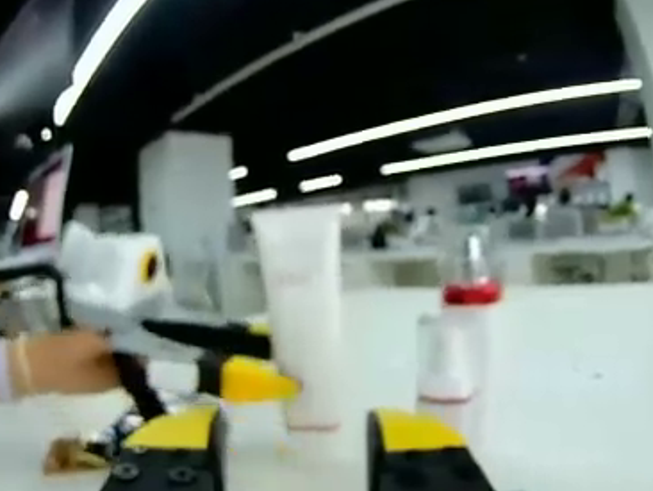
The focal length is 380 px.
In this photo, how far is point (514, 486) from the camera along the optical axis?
188 mm

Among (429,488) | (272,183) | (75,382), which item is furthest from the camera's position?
(272,183)

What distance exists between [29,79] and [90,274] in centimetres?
82.8

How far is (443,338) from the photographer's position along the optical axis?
17.4cm

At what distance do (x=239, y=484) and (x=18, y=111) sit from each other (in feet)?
3.392

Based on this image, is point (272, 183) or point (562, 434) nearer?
point (562, 434)

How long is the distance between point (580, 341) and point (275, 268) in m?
0.442

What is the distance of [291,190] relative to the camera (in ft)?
17.794

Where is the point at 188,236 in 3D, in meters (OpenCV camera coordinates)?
(-1.655, -0.109, 4.345)

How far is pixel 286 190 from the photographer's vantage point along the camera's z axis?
5.421 metres

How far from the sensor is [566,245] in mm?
2069

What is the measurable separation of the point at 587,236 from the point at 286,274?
10.764 feet

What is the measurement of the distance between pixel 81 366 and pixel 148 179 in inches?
187.31

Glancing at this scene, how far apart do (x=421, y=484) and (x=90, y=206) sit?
5504 mm

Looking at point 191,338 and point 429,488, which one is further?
point 191,338

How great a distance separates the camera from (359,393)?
38.5 centimetres

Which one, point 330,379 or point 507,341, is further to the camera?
point 507,341

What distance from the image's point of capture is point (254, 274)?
12.046 feet

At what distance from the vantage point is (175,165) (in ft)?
14.241

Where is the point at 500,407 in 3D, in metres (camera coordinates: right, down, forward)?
(0.165, 0.150, 0.305)

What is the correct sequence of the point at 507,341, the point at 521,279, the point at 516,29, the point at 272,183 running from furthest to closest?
the point at 272,183, the point at 516,29, the point at 521,279, the point at 507,341

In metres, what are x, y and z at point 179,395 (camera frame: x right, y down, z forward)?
(-0.170, 0.177, 0.396)

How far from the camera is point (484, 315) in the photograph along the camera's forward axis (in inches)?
8.04
